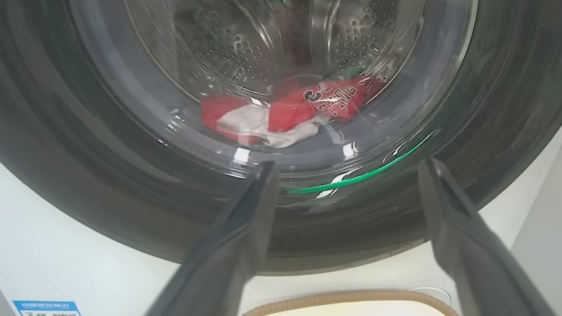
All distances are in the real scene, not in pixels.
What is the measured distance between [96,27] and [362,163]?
24.5 cm

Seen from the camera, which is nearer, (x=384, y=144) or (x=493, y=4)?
(x=493, y=4)

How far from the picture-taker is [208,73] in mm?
362

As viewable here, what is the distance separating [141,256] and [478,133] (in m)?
0.346

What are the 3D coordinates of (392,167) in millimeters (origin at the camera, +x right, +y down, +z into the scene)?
(102, 10, 314)

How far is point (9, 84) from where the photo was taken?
26.3 centimetres

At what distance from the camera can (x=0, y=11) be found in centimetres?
24.3

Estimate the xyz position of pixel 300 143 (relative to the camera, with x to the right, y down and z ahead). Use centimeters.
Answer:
(2.1, -1.5, 37.6)

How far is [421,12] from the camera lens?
0.908ft

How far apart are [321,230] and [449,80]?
0.575ft

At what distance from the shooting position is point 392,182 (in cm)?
31.2

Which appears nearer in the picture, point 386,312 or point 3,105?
point 3,105

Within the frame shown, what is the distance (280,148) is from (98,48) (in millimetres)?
178

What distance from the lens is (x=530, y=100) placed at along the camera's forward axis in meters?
0.242

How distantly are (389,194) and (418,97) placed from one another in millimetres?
93

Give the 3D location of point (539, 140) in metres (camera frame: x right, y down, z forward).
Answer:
(0.210, -0.012, 0.254)

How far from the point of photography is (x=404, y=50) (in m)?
0.308

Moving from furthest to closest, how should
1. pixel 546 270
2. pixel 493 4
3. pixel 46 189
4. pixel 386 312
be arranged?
1. pixel 546 270
2. pixel 386 312
3. pixel 46 189
4. pixel 493 4

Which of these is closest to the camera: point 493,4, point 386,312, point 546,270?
point 493,4

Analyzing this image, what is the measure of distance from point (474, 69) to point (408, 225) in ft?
0.493

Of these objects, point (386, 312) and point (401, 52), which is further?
point (386, 312)

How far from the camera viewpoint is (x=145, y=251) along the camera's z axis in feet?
1.122

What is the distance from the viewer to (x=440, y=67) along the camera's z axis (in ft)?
0.919
